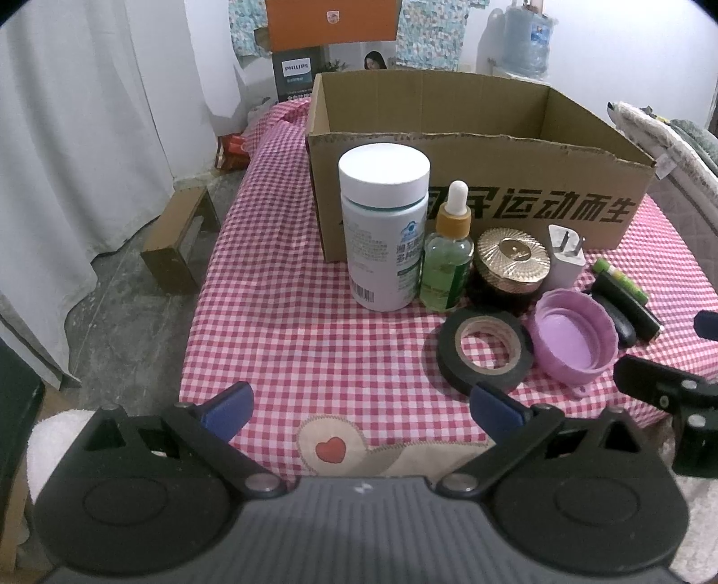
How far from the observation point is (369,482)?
61 mm

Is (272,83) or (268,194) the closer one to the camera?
(268,194)

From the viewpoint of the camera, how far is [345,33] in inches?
34.51

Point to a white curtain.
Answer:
(90,134)

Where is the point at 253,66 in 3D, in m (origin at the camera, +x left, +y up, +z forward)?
(0.581, 1.317, 1.414)

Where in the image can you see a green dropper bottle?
[448,258]

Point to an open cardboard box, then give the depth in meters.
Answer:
[530,210], 0.244 meters

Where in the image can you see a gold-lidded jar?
(512,265)

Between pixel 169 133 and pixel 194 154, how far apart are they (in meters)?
0.17

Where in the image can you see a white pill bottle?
[382, 229]

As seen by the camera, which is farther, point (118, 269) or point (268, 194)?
point (118, 269)

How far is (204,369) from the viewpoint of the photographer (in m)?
0.22

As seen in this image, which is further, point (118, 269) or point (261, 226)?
point (118, 269)

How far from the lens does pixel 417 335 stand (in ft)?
0.75

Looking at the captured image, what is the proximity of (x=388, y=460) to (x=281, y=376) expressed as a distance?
0.09 m

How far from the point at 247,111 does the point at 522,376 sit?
6.320ft

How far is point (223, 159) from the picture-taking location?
1300mm

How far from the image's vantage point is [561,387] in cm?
19.5

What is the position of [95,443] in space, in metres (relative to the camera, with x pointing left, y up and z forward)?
(0.071, -0.036, 0.064)

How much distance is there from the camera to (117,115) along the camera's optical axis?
0.83m

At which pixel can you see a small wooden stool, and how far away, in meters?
(179, 237), 0.796 meters

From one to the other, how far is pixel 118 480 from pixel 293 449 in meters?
0.14

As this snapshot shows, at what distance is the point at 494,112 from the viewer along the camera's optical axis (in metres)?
0.37
